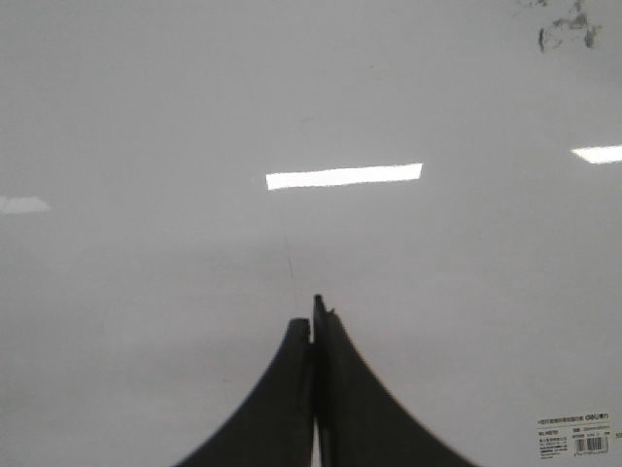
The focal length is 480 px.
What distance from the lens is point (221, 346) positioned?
32.5 cm

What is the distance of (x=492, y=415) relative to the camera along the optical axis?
0.328 meters

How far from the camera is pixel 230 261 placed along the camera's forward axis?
1.053ft

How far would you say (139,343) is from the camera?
326 mm

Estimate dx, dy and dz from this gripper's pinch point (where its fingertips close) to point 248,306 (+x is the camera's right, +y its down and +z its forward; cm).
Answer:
(-4.3, 2.5, 20.6)

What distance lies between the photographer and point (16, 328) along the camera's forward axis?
0.326m

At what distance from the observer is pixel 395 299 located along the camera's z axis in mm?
322

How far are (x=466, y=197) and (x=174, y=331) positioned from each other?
21.6 centimetres

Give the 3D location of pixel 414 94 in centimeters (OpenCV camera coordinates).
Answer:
(7.1, -8.4, 31.8)

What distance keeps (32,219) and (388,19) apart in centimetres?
27.1

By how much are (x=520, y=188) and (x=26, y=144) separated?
32.9cm

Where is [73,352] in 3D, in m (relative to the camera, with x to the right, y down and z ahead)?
(-0.158, 0.088, 0.326)

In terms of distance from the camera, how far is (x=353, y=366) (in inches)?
3.46

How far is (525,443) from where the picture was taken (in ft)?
1.079

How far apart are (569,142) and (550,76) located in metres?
0.045

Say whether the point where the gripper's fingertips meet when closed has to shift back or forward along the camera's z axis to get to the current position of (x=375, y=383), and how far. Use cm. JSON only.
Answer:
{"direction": "back", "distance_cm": 3.4}

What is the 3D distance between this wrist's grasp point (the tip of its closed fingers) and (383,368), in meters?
0.224

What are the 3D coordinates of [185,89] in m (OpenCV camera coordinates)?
(-0.081, -0.087, 0.318)

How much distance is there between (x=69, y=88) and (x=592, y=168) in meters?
0.349

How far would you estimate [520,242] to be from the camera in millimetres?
320

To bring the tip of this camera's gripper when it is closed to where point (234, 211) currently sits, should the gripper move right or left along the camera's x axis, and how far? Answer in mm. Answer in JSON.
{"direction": "left", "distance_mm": 52}

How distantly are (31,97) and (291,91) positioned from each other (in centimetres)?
17.2
